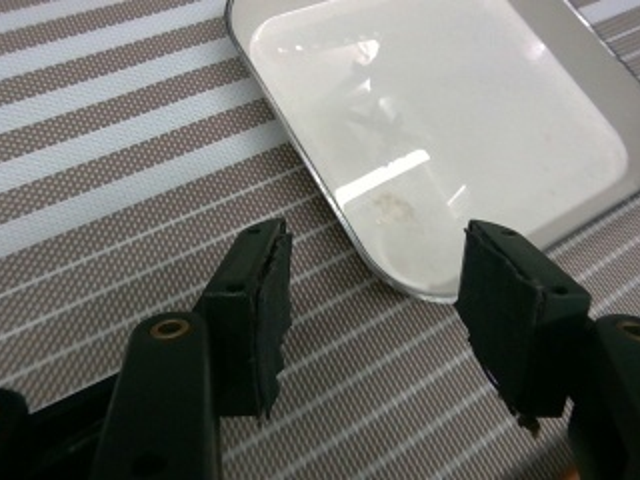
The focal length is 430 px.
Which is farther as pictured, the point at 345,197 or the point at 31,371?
the point at 345,197

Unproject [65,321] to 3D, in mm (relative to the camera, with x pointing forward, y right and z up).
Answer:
(130, -75, -24)

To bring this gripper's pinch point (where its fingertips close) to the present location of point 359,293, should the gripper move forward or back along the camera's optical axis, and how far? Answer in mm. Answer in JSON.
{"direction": "forward", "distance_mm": 34}

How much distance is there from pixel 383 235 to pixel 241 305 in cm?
8.7

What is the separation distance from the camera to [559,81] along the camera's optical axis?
19.4 centimetres

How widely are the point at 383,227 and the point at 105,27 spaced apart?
5.42 inches

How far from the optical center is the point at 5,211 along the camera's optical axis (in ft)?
0.46

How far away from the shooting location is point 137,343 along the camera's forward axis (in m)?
0.07

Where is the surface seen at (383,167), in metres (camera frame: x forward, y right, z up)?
(0.163, 0.024, 0.028)

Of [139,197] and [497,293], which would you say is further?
[139,197]

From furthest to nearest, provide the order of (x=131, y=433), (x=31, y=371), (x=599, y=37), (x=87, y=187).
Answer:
(x=599, y=37), (x=87, y=187), (x=31, y=371), (x=131, y=433)

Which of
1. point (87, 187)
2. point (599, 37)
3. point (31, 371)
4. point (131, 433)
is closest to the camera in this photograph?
point (131, 433)

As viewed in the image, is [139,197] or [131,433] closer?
[131,433]

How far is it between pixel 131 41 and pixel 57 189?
0.07m

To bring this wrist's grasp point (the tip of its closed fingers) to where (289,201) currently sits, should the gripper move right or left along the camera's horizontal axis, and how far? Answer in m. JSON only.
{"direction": "left", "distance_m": 0.026}

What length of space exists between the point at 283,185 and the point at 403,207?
0.04 m

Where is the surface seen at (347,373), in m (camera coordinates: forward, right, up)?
(0.135, 0.009, -0.042)

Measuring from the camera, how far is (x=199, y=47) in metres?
0.18

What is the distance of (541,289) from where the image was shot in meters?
0.07

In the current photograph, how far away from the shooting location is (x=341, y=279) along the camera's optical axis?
147 millimetres

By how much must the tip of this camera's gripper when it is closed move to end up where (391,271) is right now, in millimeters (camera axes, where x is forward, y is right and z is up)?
(36, 10, -4)

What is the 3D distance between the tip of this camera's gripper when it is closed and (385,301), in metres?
0.04

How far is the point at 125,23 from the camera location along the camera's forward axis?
7.01 inches

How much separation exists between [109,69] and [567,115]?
192mm

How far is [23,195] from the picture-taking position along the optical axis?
0.14m

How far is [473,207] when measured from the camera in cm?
16.4
